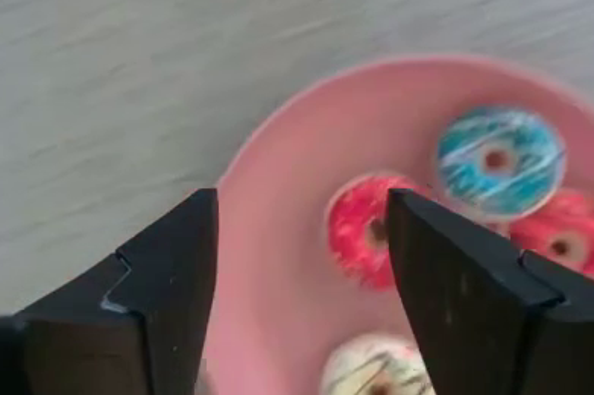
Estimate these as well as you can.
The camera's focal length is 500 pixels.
**Question:** Suppose the blue donut at (x=500, y=163) stays put and the red donut at (x=363, y=230) is blown toward it. Would the red donut at (x=363, y=230) drift to the right in the photo?
**Answer:** yes

**Question:** With x set to the blue donut at (x=500, y=163)'s center column, would img[:, x:] contain the red donut at (x=363, y=230)'s center?
**Answer:** no

